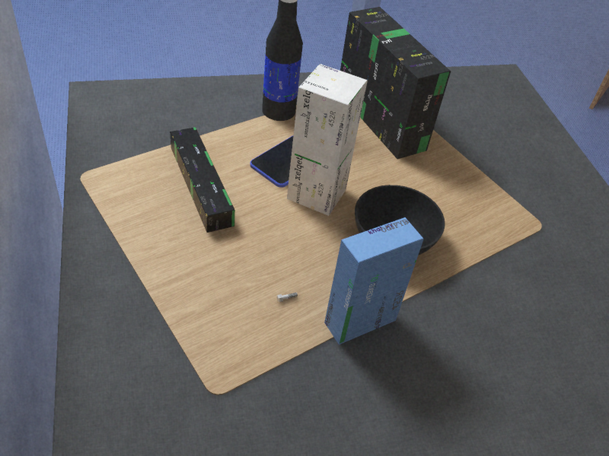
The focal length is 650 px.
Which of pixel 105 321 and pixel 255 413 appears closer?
pixel 255 413

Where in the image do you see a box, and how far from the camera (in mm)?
(394, 80), 1038 mm

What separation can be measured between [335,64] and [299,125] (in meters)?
1.65

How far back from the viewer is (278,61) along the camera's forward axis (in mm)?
1053

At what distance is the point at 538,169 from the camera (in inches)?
44.07

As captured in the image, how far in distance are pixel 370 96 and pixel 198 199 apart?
0.37 meters

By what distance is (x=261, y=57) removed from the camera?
2457 mm

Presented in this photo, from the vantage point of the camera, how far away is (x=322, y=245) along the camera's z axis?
94.8 cm

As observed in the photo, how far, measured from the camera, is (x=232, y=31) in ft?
8.41

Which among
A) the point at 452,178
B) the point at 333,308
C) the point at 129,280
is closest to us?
the point at 333,308

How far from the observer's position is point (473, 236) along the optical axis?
38.94 inches

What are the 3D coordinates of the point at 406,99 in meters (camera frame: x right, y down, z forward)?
(0.161, -0.202, 1.023)

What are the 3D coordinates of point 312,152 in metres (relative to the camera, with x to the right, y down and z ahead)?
(0.011, -0.107, 0.920)

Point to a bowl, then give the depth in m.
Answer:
[398, 207], 0.988 m

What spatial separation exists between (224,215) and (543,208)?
0.52 metres

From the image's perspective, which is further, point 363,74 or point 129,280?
point 363,74

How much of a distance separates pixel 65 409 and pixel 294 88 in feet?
2.06

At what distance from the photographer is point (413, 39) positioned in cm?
105.9

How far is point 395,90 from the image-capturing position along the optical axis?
1.04m
